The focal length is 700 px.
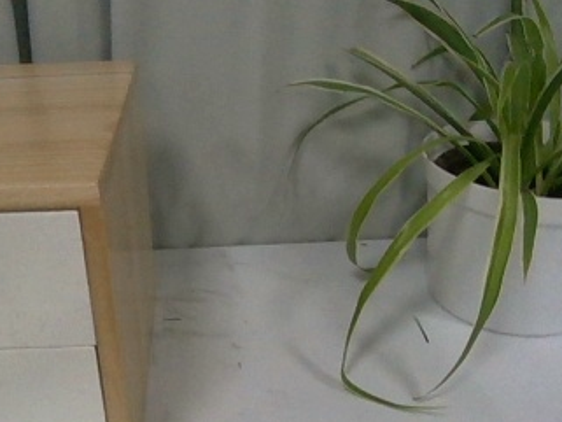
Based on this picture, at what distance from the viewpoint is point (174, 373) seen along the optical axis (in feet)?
1.74

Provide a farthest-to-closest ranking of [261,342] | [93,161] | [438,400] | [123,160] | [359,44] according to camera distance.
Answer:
[359,44] > [261,342] > [438,400] > [123,160] > [93,161]

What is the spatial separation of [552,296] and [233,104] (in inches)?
12.29

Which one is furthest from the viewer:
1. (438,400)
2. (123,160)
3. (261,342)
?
(261,342)

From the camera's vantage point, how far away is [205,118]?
647mm

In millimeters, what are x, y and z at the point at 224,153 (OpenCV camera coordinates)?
(-54, -54, 667)

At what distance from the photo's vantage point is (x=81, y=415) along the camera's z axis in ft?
1.24

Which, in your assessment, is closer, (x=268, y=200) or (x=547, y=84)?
(x=547, y=84)

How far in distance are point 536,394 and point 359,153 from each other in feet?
0.89

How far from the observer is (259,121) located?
65.6 cm

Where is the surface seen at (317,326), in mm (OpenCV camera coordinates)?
(30, 99, 596)

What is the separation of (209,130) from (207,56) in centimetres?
6.8

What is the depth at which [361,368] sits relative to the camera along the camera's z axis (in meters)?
0.54

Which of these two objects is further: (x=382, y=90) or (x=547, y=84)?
(x=382, y=90)

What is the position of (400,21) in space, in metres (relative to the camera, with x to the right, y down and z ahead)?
(0.099, -0.160, 0.632)

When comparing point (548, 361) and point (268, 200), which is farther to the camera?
point (268, 200)

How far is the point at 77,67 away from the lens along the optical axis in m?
0.54

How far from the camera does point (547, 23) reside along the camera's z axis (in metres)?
0.60

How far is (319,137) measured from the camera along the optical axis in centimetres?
66.9

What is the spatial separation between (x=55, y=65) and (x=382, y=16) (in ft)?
0.91

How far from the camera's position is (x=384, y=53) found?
0.64m

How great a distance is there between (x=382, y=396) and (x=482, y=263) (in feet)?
0.44

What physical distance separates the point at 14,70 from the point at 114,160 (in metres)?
0.20
